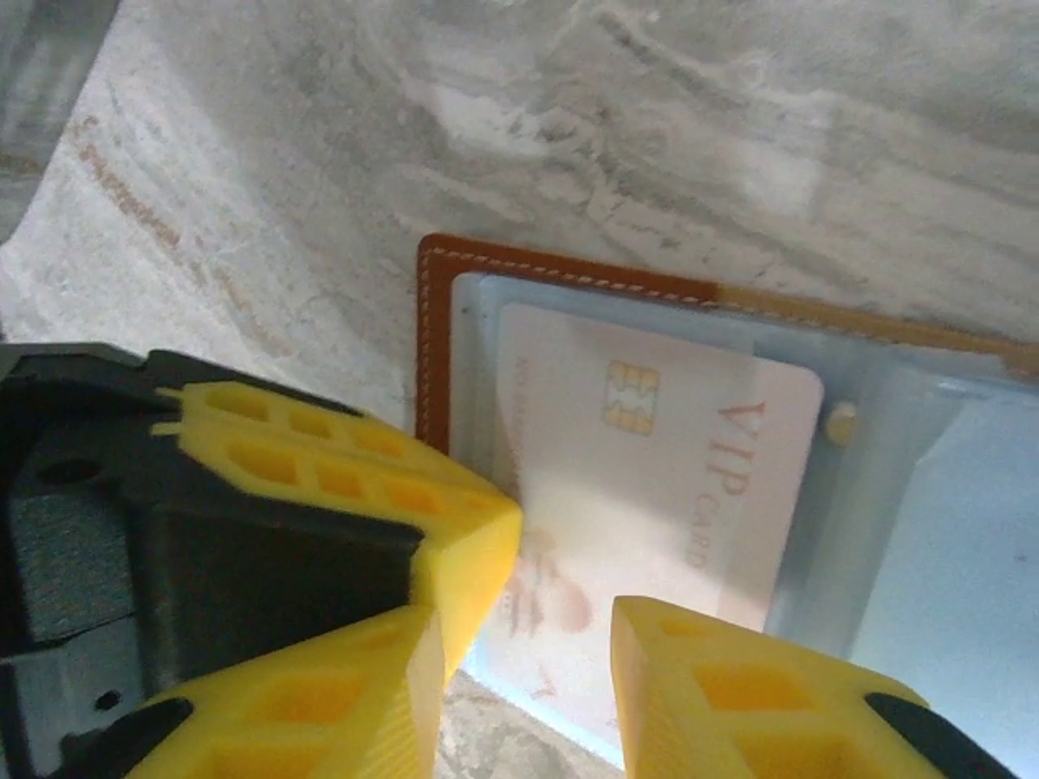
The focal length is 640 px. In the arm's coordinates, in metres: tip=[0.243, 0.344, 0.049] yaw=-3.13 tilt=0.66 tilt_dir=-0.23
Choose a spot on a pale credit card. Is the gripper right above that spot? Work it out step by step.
Pale credit card: at (682, 430)
Going straight down, the gripper lands at: (619, 550)
Error right in the picture: about 0.010 m
Error up in the picture: about 0.025 m
Picture right, in the arm's axes = (cos(yaw), sin(yaw)) = (cos(-3.13), sin(-3.13)) = (-1.000, -0.012)
Picture up, in the arm's axes = (-sin(yaw), cos(yaw)) = (0.012, -1.000)
Move = error right * picture right + error up * picture up = 0.010 * (-1.000, -0.012) + 0.025 * (0.012, -1.000) = (-0.010, -0.025) m
Target = tip + move = (0.243, 0.344) + (-0.010, -0.025) = (0.233, 0.319) m
Distance to move = sqrt((-0.010)^2 + (-0.025)^2) = 0.027 m
Lined up (within 0.02 m)? 0.027 >= 0.02, so no
